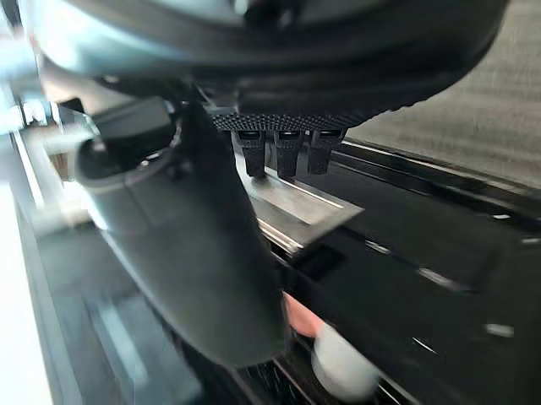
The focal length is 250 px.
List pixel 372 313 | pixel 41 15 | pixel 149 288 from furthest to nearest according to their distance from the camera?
pixel 372 313 → pixel 149 288 → pixel 41 15

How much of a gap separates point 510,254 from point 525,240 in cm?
1.5

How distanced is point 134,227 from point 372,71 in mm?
57

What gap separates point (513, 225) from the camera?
207 millimetres

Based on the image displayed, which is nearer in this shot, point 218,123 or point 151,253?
point 151,253

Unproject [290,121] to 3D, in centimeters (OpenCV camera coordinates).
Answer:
(0.5, -2.7, 8.1)

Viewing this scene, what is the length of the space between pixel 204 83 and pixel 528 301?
9.02 inches

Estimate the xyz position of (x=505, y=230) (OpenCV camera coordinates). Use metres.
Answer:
(0.187, 0.019, 0.204)

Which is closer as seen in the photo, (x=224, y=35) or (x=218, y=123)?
(x=224, y=35)

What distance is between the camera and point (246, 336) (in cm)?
7.5

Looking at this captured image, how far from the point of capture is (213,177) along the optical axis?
0.184 feet

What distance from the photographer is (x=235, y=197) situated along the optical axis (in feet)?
0.202

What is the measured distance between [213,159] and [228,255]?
0.024m

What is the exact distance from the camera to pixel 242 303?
7.0 centimetres

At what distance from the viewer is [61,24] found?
0.042 m

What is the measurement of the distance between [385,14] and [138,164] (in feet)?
0.170

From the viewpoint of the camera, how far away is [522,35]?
0.718 feet

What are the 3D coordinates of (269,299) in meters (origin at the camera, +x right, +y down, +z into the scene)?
(-0.002, 0.028, 0.075)

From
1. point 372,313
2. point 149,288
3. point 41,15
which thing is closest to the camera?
point 41,15

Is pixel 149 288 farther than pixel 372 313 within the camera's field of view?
No

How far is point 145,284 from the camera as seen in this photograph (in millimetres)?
62

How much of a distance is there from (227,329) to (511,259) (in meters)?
0.233

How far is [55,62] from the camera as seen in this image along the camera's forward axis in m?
0.049
